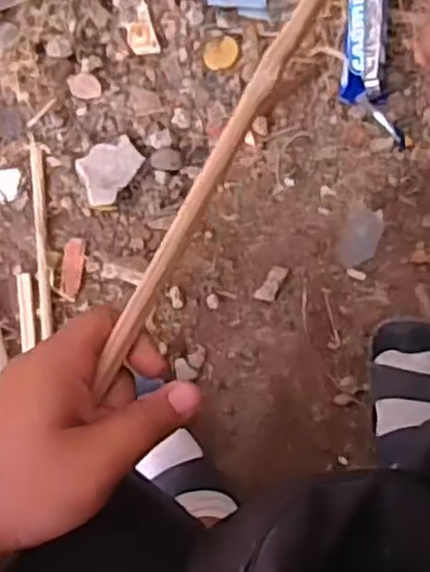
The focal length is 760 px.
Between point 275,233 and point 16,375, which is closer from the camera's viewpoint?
point 16,375

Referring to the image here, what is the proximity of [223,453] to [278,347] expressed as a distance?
125mm

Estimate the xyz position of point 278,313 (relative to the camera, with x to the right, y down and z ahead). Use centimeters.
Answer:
(6.7, 2.9, 79.3)

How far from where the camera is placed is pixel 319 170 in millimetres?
811

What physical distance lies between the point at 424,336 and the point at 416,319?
0.020 m

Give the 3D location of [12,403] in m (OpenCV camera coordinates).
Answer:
(-0.090, 0.053, 0.342)

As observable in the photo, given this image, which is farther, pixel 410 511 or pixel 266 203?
pixel 266 203

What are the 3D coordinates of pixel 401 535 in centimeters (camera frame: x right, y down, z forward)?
(8.7, 11.6, 33.9)

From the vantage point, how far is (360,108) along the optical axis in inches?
31.32

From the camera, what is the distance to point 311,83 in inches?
31.77

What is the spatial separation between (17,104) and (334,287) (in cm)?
38.7

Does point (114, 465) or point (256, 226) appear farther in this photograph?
point (256, 226)

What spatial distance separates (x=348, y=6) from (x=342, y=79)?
0.069 meters

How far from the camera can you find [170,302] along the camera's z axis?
81.6 cm

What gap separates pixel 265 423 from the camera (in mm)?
784

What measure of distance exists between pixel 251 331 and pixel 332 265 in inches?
4.32

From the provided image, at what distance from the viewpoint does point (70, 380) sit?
1.144 feet

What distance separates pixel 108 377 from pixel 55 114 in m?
0.529

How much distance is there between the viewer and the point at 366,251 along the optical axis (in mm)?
782

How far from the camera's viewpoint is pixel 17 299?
0.831 meters

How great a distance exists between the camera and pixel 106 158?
0.825 m
